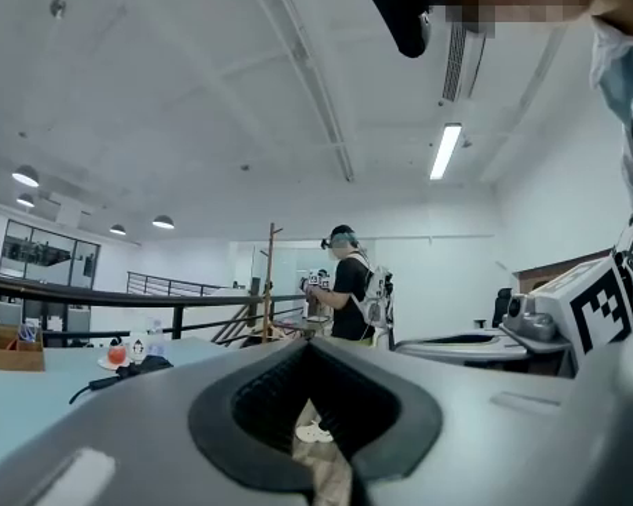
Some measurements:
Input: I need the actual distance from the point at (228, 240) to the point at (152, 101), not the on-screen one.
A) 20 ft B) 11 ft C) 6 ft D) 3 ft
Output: B
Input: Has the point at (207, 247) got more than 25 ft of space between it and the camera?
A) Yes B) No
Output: B
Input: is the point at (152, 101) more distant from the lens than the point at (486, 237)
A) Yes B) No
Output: B
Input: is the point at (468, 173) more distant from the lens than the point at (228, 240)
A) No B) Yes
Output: A
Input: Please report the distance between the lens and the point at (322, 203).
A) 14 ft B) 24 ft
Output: A
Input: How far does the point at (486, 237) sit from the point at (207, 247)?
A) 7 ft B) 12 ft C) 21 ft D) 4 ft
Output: C
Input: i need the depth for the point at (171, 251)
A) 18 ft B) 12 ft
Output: A
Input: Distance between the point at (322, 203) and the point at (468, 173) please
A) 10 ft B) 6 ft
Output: A
